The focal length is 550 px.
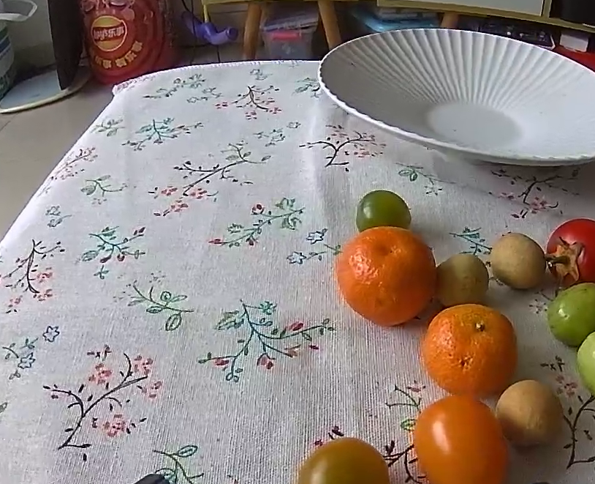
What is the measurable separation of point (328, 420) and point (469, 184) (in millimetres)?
172

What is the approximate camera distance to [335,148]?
331mm

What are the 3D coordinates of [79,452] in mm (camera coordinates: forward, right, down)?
(188, -87, 77)

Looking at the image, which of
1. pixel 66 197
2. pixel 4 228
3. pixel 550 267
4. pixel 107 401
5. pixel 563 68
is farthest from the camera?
pixel 4 228

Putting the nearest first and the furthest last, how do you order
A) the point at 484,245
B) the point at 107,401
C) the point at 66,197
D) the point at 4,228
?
the point at 107,401, the point at 484,245, the point at 66,197, the point at 4,228

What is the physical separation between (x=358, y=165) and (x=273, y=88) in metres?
0.14

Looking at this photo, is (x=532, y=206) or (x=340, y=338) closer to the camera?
(x=340, y=338)

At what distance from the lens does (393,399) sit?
0.20 metres

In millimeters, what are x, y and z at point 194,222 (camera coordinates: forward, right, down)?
(292, -56, -11)

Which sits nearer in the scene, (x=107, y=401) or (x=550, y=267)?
(x=107, y=401)

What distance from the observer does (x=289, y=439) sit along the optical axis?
18.8 cm

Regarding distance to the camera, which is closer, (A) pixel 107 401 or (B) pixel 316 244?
(A) pixel 107 401

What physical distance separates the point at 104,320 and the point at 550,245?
21.1 centimetres

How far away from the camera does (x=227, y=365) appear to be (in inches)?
8.55

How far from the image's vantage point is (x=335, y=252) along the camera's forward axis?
0.868 ft

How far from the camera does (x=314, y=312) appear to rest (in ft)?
0.77

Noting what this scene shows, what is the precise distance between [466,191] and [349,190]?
6.5 centimetres

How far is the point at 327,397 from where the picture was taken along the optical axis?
201mm

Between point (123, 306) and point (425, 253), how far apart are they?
0.14 metres

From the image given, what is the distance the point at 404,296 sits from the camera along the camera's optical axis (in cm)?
21.1

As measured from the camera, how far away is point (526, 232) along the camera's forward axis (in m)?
0.27

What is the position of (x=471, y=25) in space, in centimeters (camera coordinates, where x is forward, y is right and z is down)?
(116.4, 38.5, -52.4)

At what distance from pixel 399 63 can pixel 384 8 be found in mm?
920
